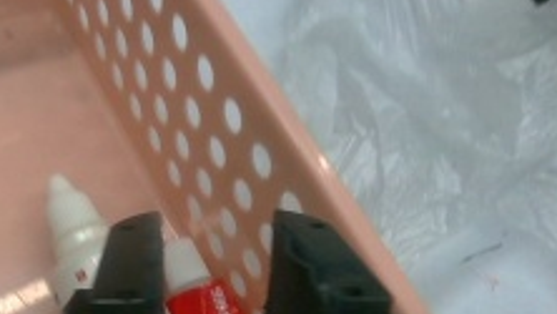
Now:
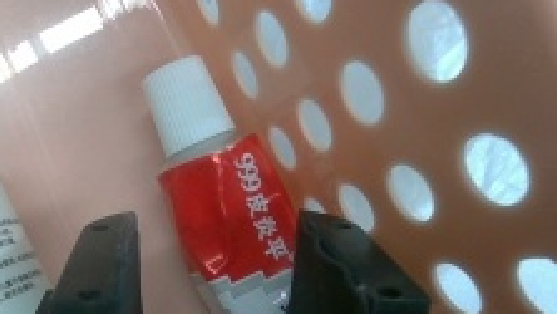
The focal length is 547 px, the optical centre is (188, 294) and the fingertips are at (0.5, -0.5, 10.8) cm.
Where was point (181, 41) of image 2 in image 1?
[179, 233]
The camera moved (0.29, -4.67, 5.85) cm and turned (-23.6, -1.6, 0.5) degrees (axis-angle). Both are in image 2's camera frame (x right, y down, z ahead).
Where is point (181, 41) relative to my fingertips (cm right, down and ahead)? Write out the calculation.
Same point in image 1: (179, 233)
Lens distortion: small
Without the rotation = (179, 233) rotated by (23.6, 1.6, -0.5) degrees = (193, -21)
Parallax in y = -21 − 41 = -62 px
Pixels from centre = -21 − 294 = -315 px
Depth = (focal length × move down − pixels from centre × move ahead) ÷ parallax = (547 × (-4.67) − (-315) × 5.85) ÷ (-62) = (-2554.49 − (-1842.75)) ÷ (-62) = -711.74 ÷ (-62) = 11.5 cm
Right of the camera = (x − centre x) × depth ÷ focal length = (181 − 188) × 11.5 ÷ 547 = -0.1 cm
Down from the camera = (y − centre y) × depth ÷ focal length = (41 − 294) × 11.5 ÷ 547 = -5.3 cm
From the fingertips = (right, down, depth) − fingertips = (-0.1, -5.3, 11.5) − (0.5, -0.5, 10.8) = (-0.6, -4.8, 0.7) cm
Between the fingers? no
